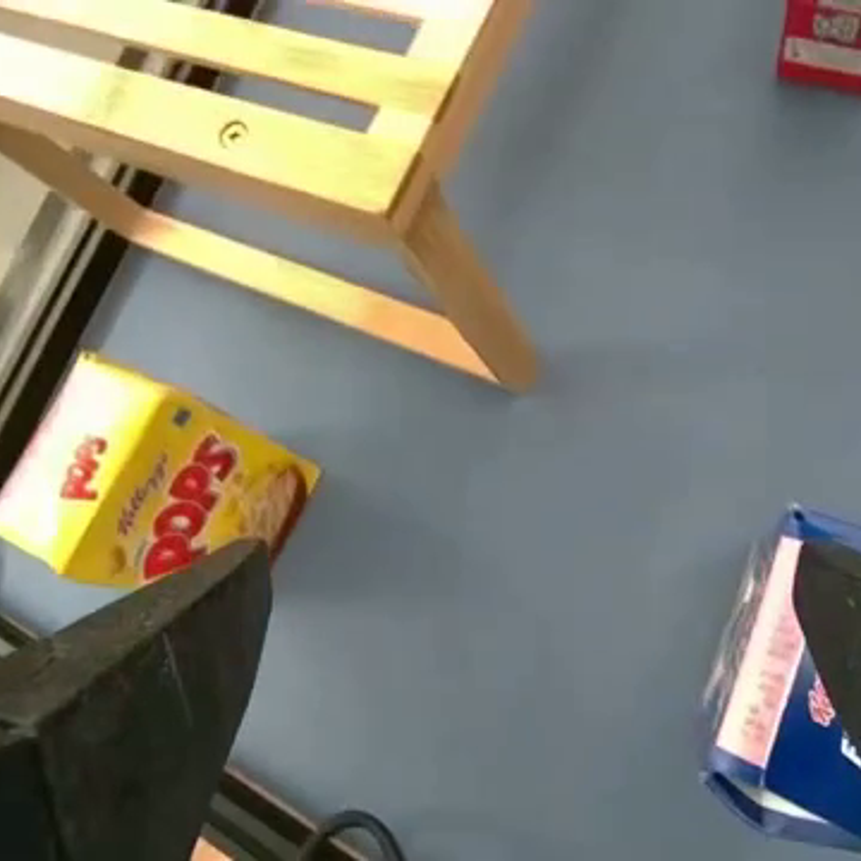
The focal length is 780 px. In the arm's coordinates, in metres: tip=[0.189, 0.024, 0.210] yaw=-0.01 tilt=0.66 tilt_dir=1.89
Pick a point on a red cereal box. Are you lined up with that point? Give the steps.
Red cereal box: at (811, 51)
Where the gripper would land if it went straight down: (629, 626)
Gap right in the picture ≈ 0.093 m
Gap up in the picture ≈ 0.235 m
Picture right, in the arm's axes = (cos(yaw), sin(yaw)) = (cos(-0.01), sin(-0.01)) = (1.000, -0.010)
Picture up, in the arm's axes = (-sin(yaw), cos(yaw)) = (0.010, 1.000)
Move = gap right × picture right + gap up × picture up = 0.093 × (1.000, -0.010) + 0.235 × (0.010, 1.000) = (0.095, 0.234) m
Target = tip + move = (0.189, 0.024) + (0.095, 0.234) = (0.284, 0.258) m
Distance to move = √(0.095² + 0.234²) = 0.253 m
Lined up (within 0.02 m)? 0.253 ≥ 0.02, so no
